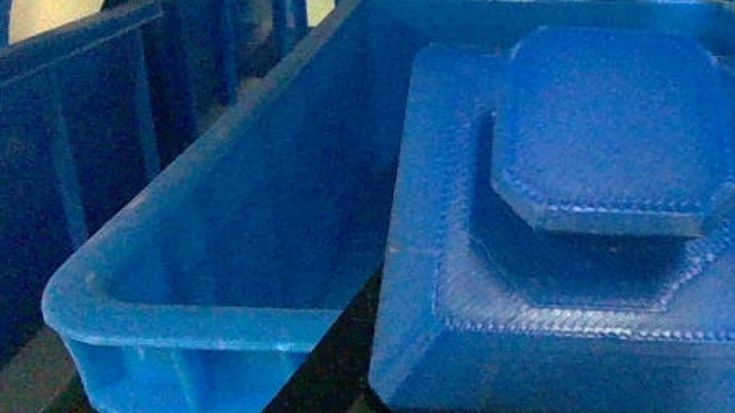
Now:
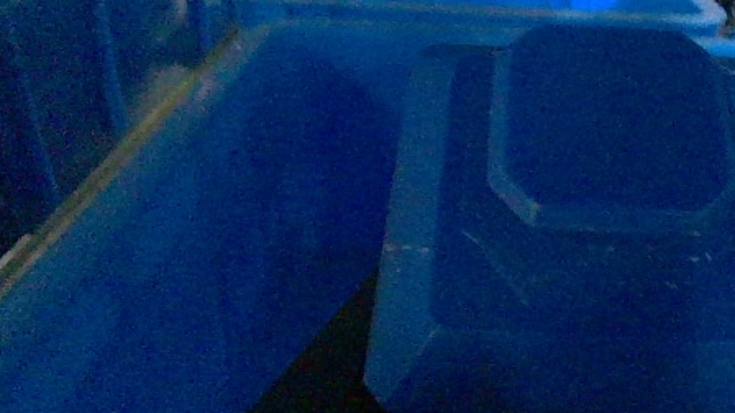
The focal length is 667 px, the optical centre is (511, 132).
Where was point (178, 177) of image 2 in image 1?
[326, 55]
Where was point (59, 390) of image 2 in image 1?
[290, 127]
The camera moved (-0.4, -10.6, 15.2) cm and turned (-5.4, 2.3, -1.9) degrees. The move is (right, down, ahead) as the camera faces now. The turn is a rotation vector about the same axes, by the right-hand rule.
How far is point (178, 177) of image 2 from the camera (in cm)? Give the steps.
Same point in image 1: (326, 55)
Lens distortion: small
With the camera's turn undone = (326, 55) rotated by (5.4, -2.3, 1.9) degrees = (297, -18)
Parallax in y = -18 - 177 = -195 px
Pixels from centre = -18 - 132 = -150 px
Depth = (focal length * move down - pixels from centre * move ahead) / parallax = (667 * (-10.6) - (-150) * 15.2) / (-195) = (-7070.2 - (-2280)) / (-195) = -4790.2 / (-195) = 24.6 cm
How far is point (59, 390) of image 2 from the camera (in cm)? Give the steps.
Same point in image 1: (290, 127)
Lens distortion: small
With the camera's turn undone = (290, 127) rotated by (5.4, -2.3, 1.9) degrees = (260, 55)
Parallax in y = 55 - 390 = -335 px
Pixels from centre = 55 - 132 = -77 px
Depth = (focal length * move down - pixels from centre * move ahead) / parallax = (667 * (-10.6) - (-77) * 15.2) / (-335) = (-7070.2 - (-1170.4)) / (-335) = -5899.8 / (-335) = 17.6 cm
